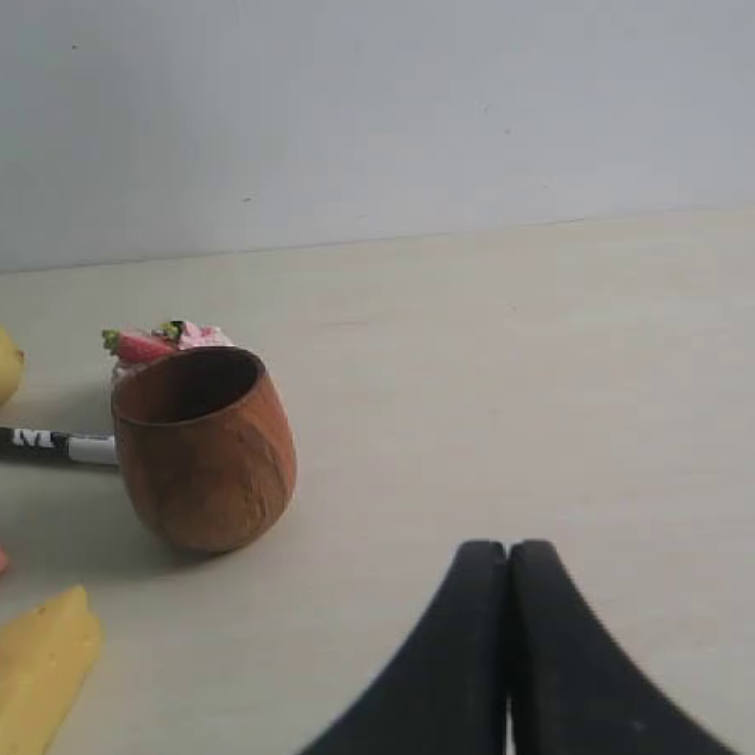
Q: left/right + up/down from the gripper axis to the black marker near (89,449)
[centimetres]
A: left: 21.3 / down: 11.8
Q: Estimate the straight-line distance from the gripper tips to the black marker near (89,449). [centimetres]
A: 38.4
